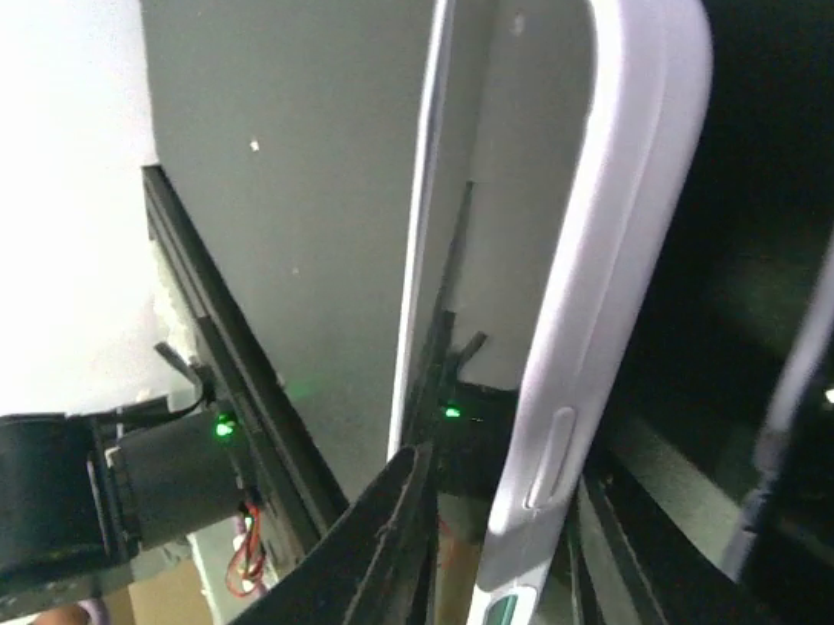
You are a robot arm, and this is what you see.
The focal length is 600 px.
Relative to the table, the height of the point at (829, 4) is 0 mm.
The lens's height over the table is 77 mm.
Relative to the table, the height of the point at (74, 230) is 62 mm.
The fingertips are 26 mm off the table.
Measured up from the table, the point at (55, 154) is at 65 mm.
